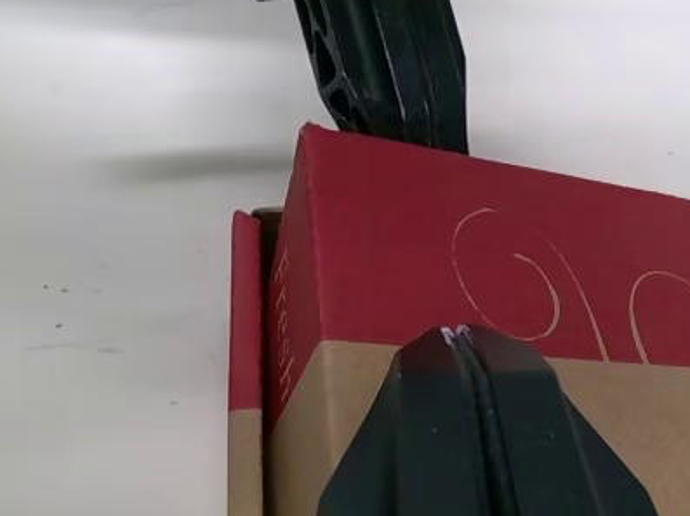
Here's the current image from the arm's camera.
Q1. Camera distance of the brown lid near (682,456)? Give it in mm.
A1. 107mm

Q2. Camera-to-point (73,186) range? Give it in mm.
A2. 203mm

Q3. The brown lid near (682,456) from point (400,358), distance? Give it in mm.
A3. 59mm

Q4. Need depth of point (266,336) from the camera. Give it in mm.
A4. 139mm

Q5. Which is closer to the camera if you compare point (683,285) and point (165,169)?
A5. Point (683,285)

Q6. Judging by depth only, is point (400,358) nearer to the viewer than point (381,261)? Answer yes or no.
A6. Yes

Q7. Could you work out the distance between point (266,336) and point (381,261)? Give it in mm.
A7. 37mm

